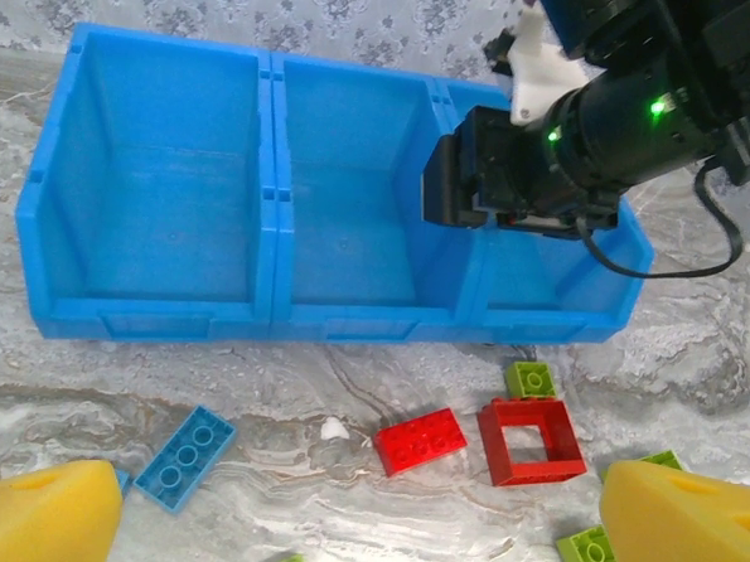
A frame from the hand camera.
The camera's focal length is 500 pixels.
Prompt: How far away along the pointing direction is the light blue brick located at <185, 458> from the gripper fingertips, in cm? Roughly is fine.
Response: Still 18 cm.

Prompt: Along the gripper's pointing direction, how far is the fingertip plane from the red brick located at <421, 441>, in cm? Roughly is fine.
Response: Estimated 22 cm.

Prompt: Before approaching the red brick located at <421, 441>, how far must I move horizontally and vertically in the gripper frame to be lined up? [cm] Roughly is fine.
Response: The sideways and vertical offset from the gripper's axis to the red brick located at <421, 441> is 5 cm to the right and 18 cm down.

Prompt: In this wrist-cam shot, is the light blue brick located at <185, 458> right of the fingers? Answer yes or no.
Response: No

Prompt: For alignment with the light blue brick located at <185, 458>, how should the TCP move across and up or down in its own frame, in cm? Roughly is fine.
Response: Shift 11 cm to the left and 16 cm down.

